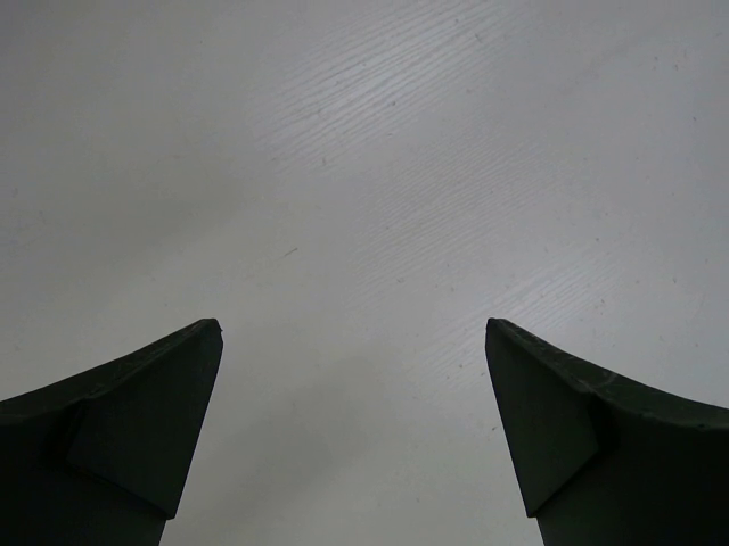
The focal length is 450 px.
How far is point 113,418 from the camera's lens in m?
0.089

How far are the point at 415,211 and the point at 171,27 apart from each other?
0.662 feet

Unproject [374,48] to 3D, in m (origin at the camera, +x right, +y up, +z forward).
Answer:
(0.004, 0.160, 0.307)

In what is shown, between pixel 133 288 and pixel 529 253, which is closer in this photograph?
pixel 133 288

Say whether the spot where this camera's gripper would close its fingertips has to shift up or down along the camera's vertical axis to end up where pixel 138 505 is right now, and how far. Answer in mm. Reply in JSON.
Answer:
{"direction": "down", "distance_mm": 34}

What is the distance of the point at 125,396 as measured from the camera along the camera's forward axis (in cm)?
9.3

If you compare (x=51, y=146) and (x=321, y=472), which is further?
(x=321, y=472)

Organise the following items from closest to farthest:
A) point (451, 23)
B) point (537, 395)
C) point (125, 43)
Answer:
point (537, 395) → point (125, 43) → point (451, 23)

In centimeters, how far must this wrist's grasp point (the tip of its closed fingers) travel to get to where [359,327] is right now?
18.4

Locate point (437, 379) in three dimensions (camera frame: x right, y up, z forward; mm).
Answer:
(55, -78, 348)

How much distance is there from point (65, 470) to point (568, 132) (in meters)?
0.363

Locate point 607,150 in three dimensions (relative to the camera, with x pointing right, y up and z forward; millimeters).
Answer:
(187, 100, 344)

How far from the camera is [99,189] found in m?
0.292

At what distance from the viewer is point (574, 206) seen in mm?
346

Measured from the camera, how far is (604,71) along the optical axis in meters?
0.335

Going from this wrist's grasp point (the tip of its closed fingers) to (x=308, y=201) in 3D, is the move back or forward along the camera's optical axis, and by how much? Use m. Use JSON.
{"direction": "forward", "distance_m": 0.165}

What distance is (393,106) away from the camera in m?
0.315

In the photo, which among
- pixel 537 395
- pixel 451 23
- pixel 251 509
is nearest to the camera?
pixel 537 395

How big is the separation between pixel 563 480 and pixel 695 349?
378mm

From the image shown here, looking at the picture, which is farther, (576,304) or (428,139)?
(576,304)

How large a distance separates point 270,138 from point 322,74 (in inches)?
2.23

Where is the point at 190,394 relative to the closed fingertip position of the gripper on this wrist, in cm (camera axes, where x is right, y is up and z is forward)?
(-4.4, -1.6, -2.3)

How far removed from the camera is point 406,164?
12.65 inches

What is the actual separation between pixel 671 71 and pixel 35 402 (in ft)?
1.437

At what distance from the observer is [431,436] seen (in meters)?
0.354

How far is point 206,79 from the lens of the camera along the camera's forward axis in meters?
0.293

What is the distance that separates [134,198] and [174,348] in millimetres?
221
